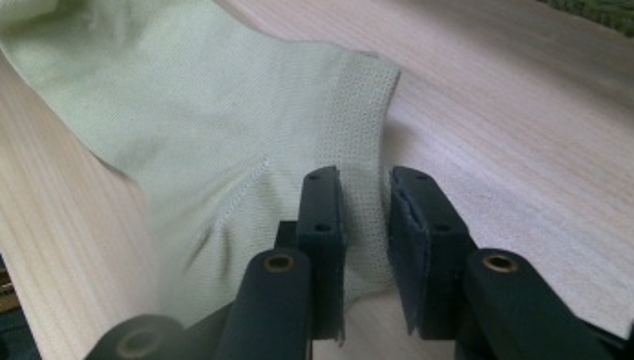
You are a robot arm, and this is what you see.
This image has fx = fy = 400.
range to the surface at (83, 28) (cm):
19
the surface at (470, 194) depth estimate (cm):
11
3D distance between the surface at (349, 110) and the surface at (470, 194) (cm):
4
